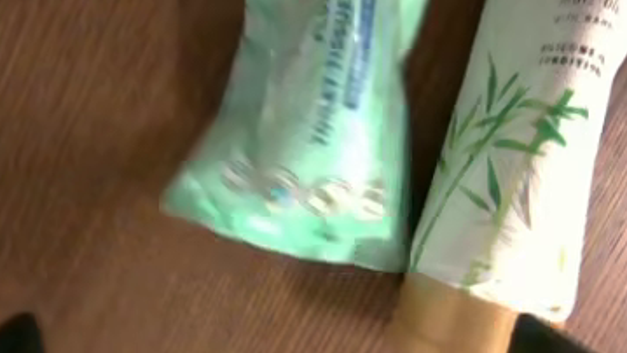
Looking through the camera, pixel (241, 269) is about 214 mm away.
From the viewpoint of this photo, pixel (365, 257) is 183 mm away.
From the look of it, the gold cap at (456, 334) is 168 mm from the camera.
The estimated depth of pixel (179, 338) from the camera is 216 mm.
In this image, the depth of pixel (276, 20) is roughly 163 mm.
Pixel (34, 304) sits 213 mm from the camera.
Of pixel (170, 70) and pixel (409, 34), the camera is closer to pixel (409, 34).
The distance separating pixel (241, 269) and the gold cap at (456, 334) is roughly 82 mm.
